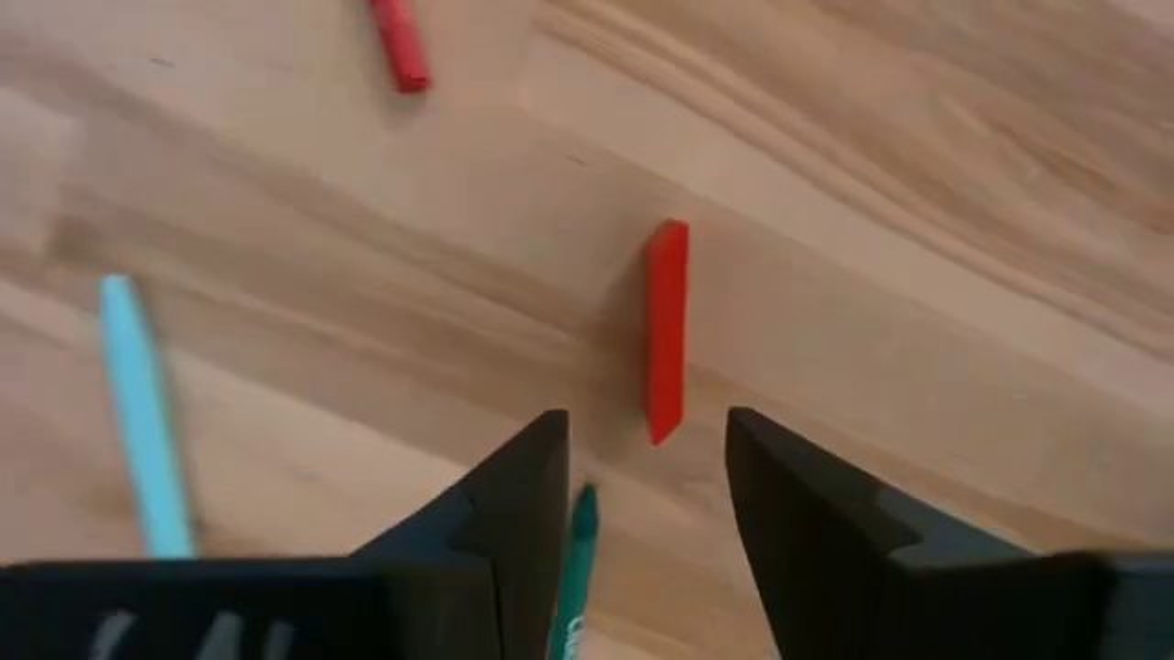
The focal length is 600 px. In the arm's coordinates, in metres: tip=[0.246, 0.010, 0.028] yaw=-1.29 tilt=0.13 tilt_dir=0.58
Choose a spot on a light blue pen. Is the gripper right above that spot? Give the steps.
Light blue pen: pixel (142, 422)
Where the gripper would land: (646, 372)
Gap right in the image ≈ -0.125 m
Gap up in the image ≈ -0.013 m
Image right, in the arm's axes = (cos(yaw), sin(yaw)) = (cos(-1.29), sin(-1.29)) = (0.277, -0.961)
Image up, in the arm's axes = (-sin(yaw), cos(yaw)) = (0.961, 0.277)
Move = gap right * image right + gap up * image up = -0.125 * (0.277, -0.961) + (-0.013) * (0.961, 0.277) = (-0.047, 0.117) m
Target = tip + move = (0.246, 0.010) + (-0.047, 0.117) = (0.199, 0.127) m
Length of the move = sqrt((-0.047)^2 + 0.117^2) = 0.126 m
Lined up (within 0.02 m)? 0.126 >= 0.02, so no
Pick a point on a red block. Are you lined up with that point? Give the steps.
Red block: pixel (668, 330)
Where the gripper would land: (646, 372)
Gap right in the image ≈ 0.005 m
Gap up in the image ≈ 0.010 m
Image right, in the arm's axes = (cos(yaw), sin(yaw)) = (cos(-1.29), sin(-1.29)) = (0.277, -0.961)
Image up, in the arm's axes = (-sin(yaw), cos(yaw)) = (0.961, 0.277)
Move = gap right * image right + gap up * image up = 0.005 * (0.277, -0.961) + 0.010 * (0.961, 0.277) = (0.011, -0.002) m
Target = tip + move = (0.246, 0.010) + (0.011, -0.002) = (0.257, 0.008) m
Length of the move = sqrt(0.011^2 + (-0.002)^2) = 0.011 m
Lined up (within 0.02 m)? 0.011 < 0.02, so yes
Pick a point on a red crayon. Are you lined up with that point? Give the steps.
Red crayon: pixel (398, 44)
Where the gripper would land: (646, 372)
Gap right in the image ≈ -0.057 m
Gap up in the image ≈ 0.075 m
Image right, in the arm's axes = (cos(yaw), sin(yaw)) = (cos(-1.29), sin(-1.29)) = (0.277, -0.961)
Image up, in the arm's axes = (-sin(yaw), cos(yaw)) = (0.961, 0.277)
Move = gap right * image right + gap up * image up = -0.057 * (0.277, -0.961) + 0.075 * (0.961, 0.277) = (0.056, 0.076) m
Target = tip + move = (0.246, 0.010) + (0.056, 0.076) = (0.302, 0.086) m
Length of the move = sqrt(0.056^2 + 0.076^2) = 0.094 m
Lined up (within 0.02 m)? 0.094 >= 0.02, so no
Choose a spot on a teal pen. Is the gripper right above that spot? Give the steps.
Teal pen: pixel (578, 550)
Where the gripper would land: (646, 372)
Gap right in the image ≈ -0.018 m
Gap up in the image ≈ -0.050 m
Image right, in the arm's axes = (cos(yaw), sin(yaw)) = (cos(-1.29), sin(-1.29)) = (0.277, -0.961)
Image up, in the arm's axes = (-sin(yaw), cos(yaw)) = (0.961, 0.277)
Move = gap right * image right + gap up * image up = -0.018 * (0.277, -0.961) + (-0.050) * (0.961, 0.277) = (-0.053, 0.003) m
Target = tip + move = (0.246, 0.010) + (-0.053, 0.003) = (0.193, 0.013) m
Length of the move = sqrt((-0.053)^2 + 0.003^2) = 0.053 m
Lined up (within 0.02 m)? 0.053 >= 0.02, so no
